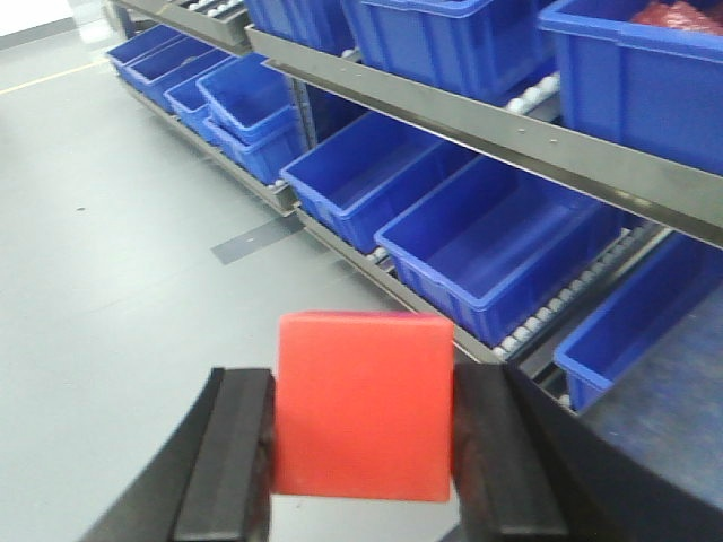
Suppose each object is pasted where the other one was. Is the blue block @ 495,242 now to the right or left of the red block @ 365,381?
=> left
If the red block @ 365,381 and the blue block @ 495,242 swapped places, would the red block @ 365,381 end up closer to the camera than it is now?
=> no
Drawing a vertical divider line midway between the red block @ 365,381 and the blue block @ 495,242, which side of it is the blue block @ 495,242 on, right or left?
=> right
